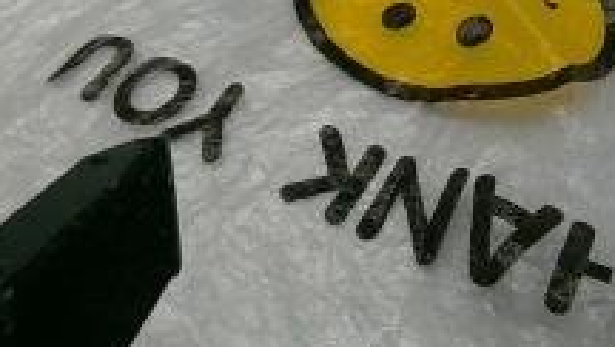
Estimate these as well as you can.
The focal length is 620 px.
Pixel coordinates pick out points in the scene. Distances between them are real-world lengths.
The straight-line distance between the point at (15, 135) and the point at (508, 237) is 6.1 inches.
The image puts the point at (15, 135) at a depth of 8.2 inches.
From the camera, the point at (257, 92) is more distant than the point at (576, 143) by 1.3 inches.
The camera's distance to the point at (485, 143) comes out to 6.8 inches.
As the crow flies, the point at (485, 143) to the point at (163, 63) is 4.4 inches.
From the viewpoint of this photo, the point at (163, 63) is 8.4 inches away.
